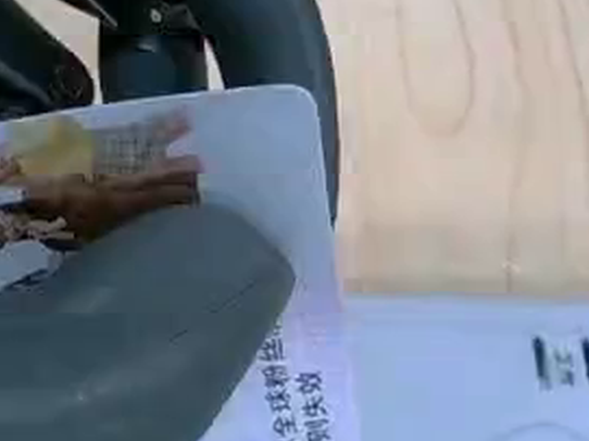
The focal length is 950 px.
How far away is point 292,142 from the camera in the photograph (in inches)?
5.07

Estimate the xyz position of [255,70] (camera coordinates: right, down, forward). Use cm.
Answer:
(-0.6, -2.3, 14.8)

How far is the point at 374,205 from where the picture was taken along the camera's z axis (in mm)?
215

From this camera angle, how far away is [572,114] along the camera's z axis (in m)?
0.236

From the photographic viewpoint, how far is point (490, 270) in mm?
208

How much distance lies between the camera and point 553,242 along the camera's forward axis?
8.42 inches

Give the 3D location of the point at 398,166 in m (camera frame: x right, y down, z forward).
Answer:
(0.023, -0.012, 0.222)

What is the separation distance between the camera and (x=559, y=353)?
0.549 ft

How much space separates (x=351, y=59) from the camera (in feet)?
0.790

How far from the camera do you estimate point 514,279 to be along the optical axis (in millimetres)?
207

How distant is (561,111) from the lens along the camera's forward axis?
0.775 ft
